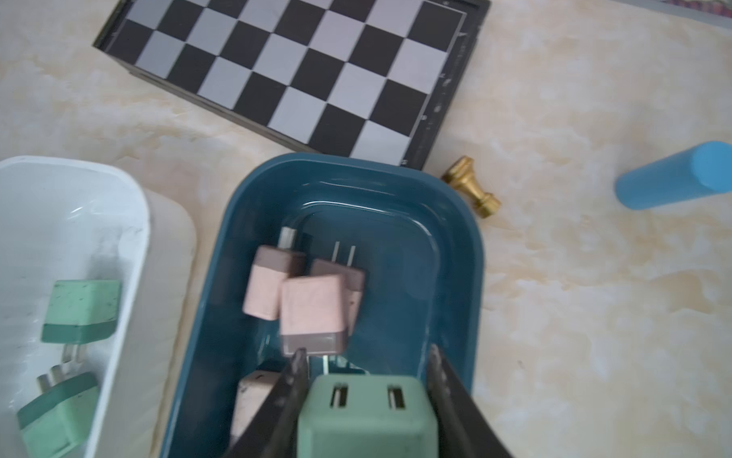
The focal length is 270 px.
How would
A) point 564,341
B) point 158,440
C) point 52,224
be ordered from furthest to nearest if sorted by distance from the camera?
1. point 52,224
2. point 158,440
3. point 564,341

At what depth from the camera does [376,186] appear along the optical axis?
0.197 meters

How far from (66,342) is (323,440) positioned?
0.277m

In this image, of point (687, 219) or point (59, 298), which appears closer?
point (687, 219)

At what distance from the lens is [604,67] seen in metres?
0.232

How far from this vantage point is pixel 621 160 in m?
0.218

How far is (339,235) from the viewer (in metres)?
0.232

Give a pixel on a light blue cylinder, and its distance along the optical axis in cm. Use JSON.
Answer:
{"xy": [681, 175], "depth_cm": 15.9}

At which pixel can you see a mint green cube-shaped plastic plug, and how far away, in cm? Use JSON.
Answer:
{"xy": [363, 417], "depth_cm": 6.5}

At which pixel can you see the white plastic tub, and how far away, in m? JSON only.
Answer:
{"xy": [113, 192], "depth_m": 0.261}

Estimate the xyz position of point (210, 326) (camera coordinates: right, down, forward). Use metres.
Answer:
(-0.100, 0.058, 0.176)

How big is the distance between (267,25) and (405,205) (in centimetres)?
19.0

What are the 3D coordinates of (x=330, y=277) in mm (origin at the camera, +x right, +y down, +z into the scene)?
(-23, 28, 175)

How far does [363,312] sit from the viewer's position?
0.725 ft

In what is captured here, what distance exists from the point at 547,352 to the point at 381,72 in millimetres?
237

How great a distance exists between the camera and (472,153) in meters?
0.231

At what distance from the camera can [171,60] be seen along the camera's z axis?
23.6cm

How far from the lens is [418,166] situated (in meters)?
0.198

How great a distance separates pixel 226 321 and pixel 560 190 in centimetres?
27.3

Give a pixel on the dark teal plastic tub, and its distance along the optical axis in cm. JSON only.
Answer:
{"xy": [456, 251], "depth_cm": 19.1}

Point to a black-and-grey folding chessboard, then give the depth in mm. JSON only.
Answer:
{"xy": [296, 62], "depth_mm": 222}
